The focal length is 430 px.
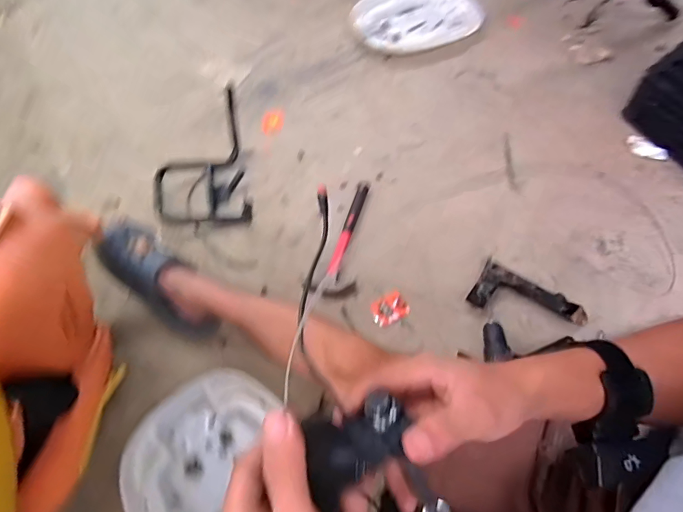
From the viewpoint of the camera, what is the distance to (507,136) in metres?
0.99

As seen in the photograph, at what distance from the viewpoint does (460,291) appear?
811mm

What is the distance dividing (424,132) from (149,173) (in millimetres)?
671

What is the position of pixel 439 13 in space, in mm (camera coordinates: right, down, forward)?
(282, -700, 1249)

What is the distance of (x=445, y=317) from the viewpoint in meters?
0.80

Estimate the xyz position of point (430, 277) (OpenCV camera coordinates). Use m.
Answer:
(0.169, 0.040, 0.825)

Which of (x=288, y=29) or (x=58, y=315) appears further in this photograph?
(x=288, y=29)

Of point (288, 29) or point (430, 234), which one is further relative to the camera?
point (288, 29)

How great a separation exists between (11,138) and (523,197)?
122.6 cm

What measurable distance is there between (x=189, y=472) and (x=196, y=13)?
1.21 m

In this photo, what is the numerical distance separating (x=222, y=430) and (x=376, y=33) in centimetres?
107.2

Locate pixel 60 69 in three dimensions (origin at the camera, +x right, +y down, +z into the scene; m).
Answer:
(-0.779, -0.517, 1.201)

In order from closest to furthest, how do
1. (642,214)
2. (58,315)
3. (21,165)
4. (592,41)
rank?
(58,315) < (642,214) < (21,165) < (592,41)

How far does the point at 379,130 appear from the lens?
3.455 feet

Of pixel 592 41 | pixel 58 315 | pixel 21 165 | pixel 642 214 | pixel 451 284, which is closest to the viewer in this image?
pixel 58 315

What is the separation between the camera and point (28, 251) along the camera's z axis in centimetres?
50.3

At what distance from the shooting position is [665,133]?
0.94 m

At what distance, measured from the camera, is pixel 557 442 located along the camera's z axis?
40.7cm

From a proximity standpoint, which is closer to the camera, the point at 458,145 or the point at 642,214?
the point at 642,214

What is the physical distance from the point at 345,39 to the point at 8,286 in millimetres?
1061

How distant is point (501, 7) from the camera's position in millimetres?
1258

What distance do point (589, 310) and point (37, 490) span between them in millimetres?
880

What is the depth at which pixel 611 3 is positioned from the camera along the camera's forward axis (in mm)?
1196
